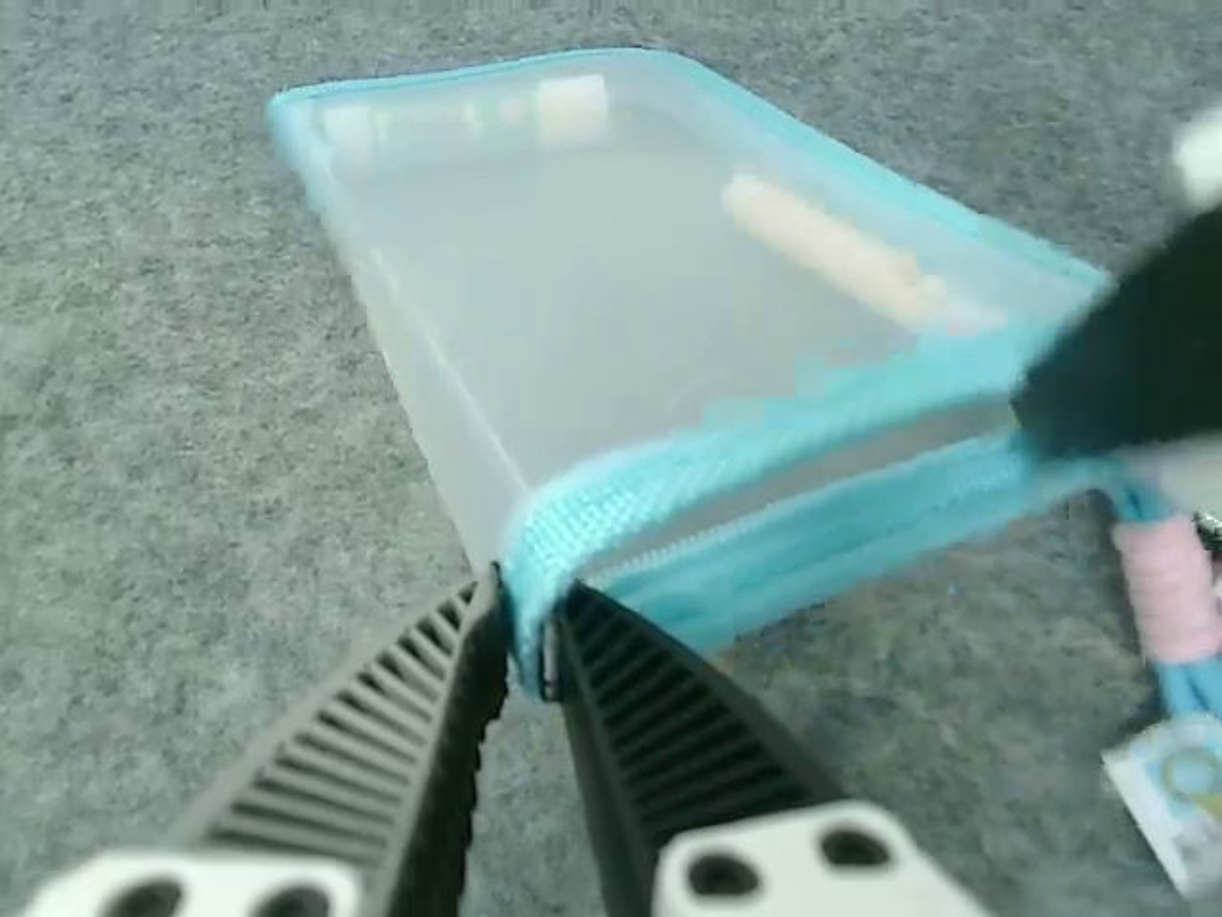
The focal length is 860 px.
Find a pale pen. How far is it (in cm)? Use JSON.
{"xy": [829, 247], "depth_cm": 22.1}
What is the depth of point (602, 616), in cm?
11.5
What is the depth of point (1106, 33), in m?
0.259
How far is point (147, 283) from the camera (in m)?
0.222
